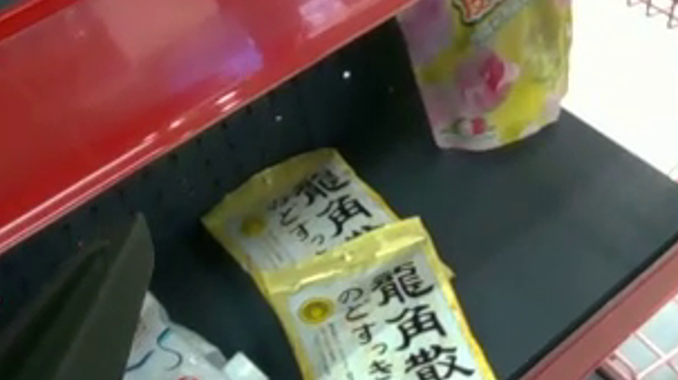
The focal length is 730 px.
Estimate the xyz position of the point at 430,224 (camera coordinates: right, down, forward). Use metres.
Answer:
(0.077, 0.030, 0.620)

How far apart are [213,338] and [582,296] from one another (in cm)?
29.0

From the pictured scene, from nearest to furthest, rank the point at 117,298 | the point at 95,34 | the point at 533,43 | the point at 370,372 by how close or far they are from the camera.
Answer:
the point at 117,298
the point at 95,34
the point at 370,372
the point at 533,43

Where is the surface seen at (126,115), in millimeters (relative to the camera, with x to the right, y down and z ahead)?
(-48, -16, 172)

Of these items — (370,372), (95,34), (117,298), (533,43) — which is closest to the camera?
(117,298)

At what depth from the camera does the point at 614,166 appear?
2.084 ft

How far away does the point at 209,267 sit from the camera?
2.047ft

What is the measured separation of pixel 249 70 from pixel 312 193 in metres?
0.455

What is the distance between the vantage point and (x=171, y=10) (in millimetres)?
171

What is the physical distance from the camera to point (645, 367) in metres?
0.950

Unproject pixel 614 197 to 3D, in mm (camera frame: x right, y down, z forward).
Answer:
(232, 7, 614)

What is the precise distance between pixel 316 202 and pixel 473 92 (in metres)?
0.161

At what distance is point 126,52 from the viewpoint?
0.169m

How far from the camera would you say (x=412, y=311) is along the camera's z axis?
21.37 inches

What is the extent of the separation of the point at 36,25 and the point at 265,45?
0.051m

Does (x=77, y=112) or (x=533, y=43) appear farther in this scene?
(x=533, y=43)

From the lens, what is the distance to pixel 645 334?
3.303 ft

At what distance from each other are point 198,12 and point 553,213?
490mm

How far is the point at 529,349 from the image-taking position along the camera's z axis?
536 millimetres

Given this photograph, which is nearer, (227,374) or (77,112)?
(77,112)

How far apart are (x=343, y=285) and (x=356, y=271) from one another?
16 millimetres

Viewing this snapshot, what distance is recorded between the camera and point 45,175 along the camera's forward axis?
0.547 feet

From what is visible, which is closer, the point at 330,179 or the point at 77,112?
the point at 77,112
